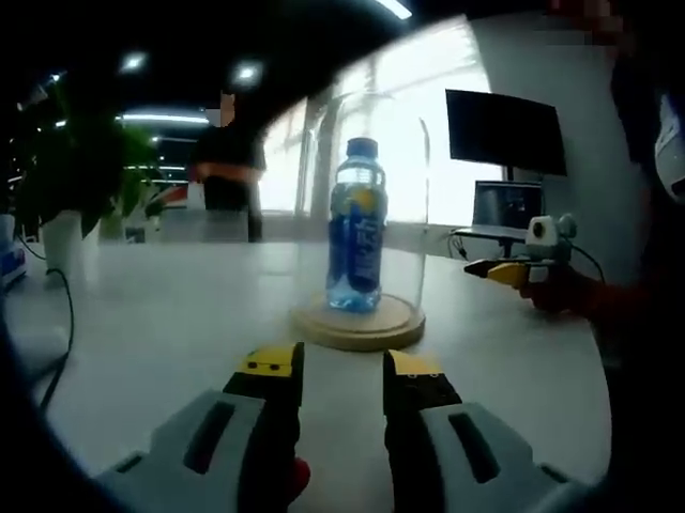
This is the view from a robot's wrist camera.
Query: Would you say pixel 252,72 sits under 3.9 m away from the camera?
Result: Yes
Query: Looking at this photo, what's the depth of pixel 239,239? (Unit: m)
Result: 1.046 m
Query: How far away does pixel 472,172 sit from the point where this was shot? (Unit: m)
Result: 1.217 m
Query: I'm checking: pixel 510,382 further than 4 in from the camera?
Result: Yes
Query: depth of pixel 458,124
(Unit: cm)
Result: 83.3 cm
